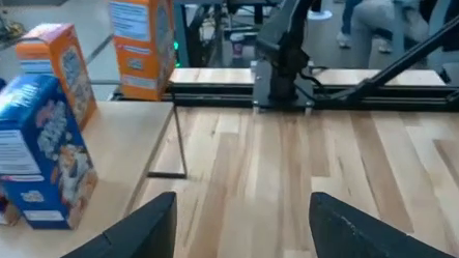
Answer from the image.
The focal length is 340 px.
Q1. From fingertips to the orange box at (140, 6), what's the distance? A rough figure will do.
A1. approx. 26 cm

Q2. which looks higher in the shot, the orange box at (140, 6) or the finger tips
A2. the orange box at (140, 6)

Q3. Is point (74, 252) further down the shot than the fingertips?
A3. yes

